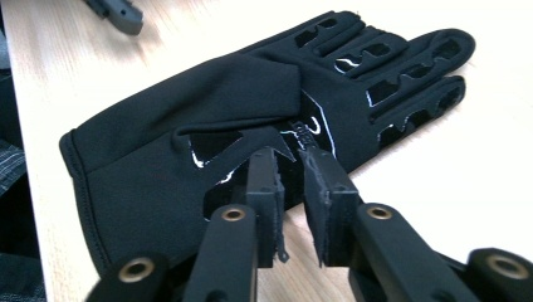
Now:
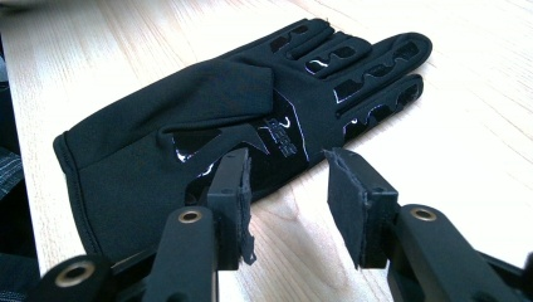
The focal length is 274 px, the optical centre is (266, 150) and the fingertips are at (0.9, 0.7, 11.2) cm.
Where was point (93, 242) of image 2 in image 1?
[103, 256]
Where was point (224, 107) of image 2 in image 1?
[245, 107]
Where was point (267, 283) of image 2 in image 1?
out of view
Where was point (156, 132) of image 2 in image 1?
[171, 134]
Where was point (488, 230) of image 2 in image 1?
out of view
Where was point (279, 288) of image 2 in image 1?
out of view
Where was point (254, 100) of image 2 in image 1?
[279, 100]
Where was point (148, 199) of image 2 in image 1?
[163, 209]
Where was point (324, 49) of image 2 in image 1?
[356, 45]
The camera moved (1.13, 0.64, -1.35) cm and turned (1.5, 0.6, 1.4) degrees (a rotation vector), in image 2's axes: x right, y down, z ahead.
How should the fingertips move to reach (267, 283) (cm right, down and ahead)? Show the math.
In image 1: out of view, so can't triangulate
Depth by eye: about 12.2 cm
Right of the camera = (x - centre x) * depth / focal length = (267 - 266) * 12.2 / 274 = 0.0 cm
Down from the camera = (y - centre y) * depth / focal length = (283 - 150) * 12.2 / 274 = 5.9 cm
Offset = (right, down, depth) - fingertips = (0.0, 5.9, 12.2) - (0.9, 0.7, 11.2) = (-0.9, 5.2, 1.0) cm
Between the fingers? no
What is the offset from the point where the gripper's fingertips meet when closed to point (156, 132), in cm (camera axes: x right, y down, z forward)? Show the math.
In image 1: (171, 134)
Lens distortion: small
With the camera's turn undone = (171, 134) rotated by (-1.5, -0.6, -1.4) degrees = (168, 144)
Parallax in x = 168 - 156 = 12 px
Pixels from centre = 168 - 266 = -98 px
Depth = (focal length * move right - pixels from centre * move ahead) / parallax = (274 * 1.13 - (-98) * (-1.35)) / 12 = (309.62 - 132.3) / 12 = 177.32 / 12 = 14.8 cm
Right of the camera = (x - centre x) * depth / focal length = (156 - 266) * 14.8 / 274 = -5.9 cm
Down from the camera = (y - centre y) * depth / focal length = (132 - 150) * 14.8 / 274 = -1.0 cm
Offset = (right, down, depth) - fingertips = (-5.9, -1.0, 14.8) - (0.9, 0.7, 11.2) = (-6.8, -1.7, 3.6) cm
Between the fingers? no
